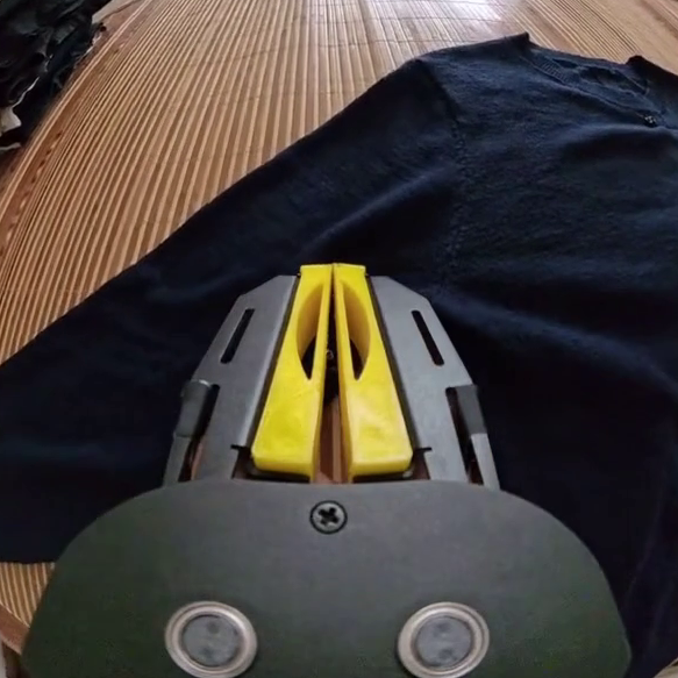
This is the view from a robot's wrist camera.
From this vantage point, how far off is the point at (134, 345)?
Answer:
Looks like 19.1 centimeters.
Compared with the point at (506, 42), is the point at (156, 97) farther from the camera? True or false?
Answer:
True.
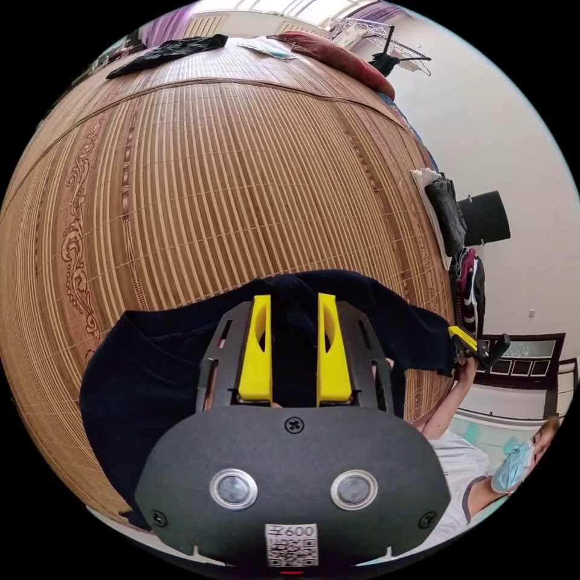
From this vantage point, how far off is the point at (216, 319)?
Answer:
Looks like 18.5 centimeters.
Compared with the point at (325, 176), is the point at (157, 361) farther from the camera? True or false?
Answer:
False.
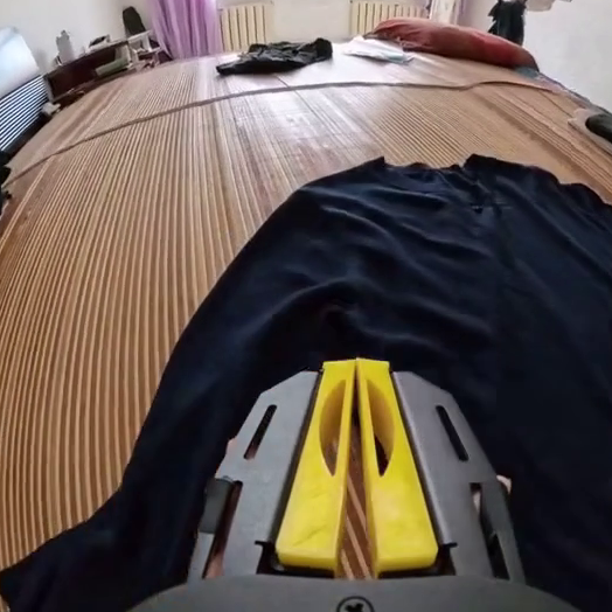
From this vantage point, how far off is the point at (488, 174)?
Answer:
Looks like 52.9 centimeters.
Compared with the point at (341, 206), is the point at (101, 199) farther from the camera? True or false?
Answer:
True.
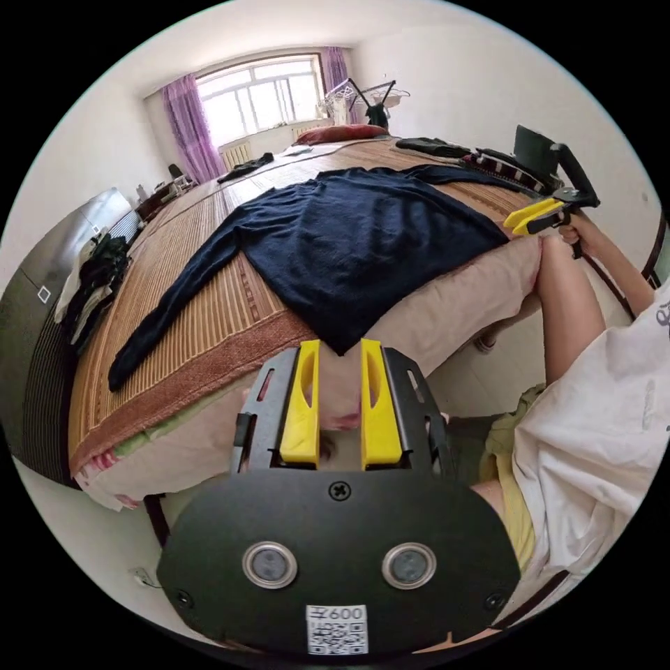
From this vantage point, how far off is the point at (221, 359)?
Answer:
Looks like 25.7 centimeters.
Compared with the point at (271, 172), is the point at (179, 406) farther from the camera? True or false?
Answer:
False.
